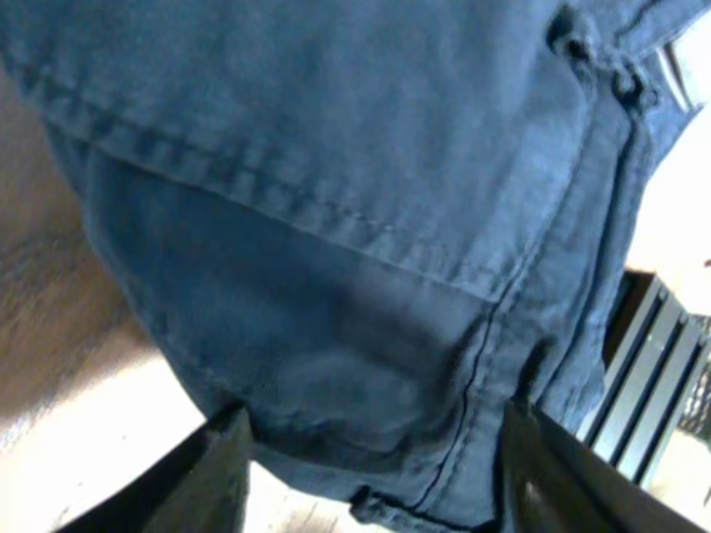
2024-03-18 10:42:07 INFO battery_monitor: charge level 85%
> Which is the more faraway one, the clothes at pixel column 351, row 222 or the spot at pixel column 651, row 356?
the spot at pixel column 651, row 356
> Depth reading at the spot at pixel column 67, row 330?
approx. 11.8 cm
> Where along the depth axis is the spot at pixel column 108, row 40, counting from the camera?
approx. 7.3 cm
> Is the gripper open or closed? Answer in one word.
Open
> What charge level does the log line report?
85%
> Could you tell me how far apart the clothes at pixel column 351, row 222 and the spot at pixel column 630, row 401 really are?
approx. 15.4 cm
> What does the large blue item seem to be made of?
Woven fabric, like denim
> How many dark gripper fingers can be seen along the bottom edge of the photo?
Two dark gripper fingers can be seen.
